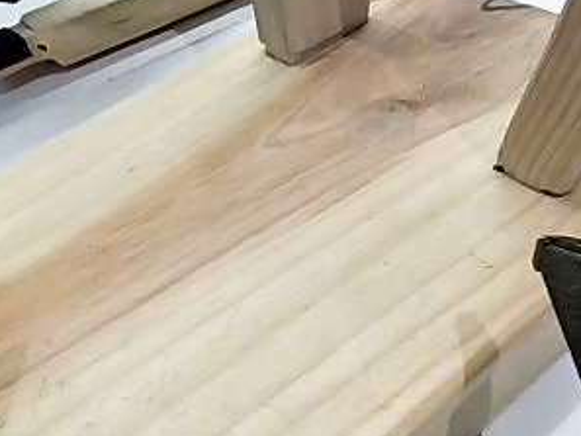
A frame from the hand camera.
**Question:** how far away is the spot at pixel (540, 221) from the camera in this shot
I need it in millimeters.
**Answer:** 146 mm

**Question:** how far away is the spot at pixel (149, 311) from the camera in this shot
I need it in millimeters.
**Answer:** 140 mm

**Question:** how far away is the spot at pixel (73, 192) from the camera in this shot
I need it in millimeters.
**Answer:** 179 mm

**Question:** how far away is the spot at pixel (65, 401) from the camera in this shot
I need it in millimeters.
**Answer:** 125 mm

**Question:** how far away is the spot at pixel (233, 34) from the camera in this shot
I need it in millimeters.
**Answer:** 281 mm

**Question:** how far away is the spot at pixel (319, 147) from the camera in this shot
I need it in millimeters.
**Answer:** 176 mm

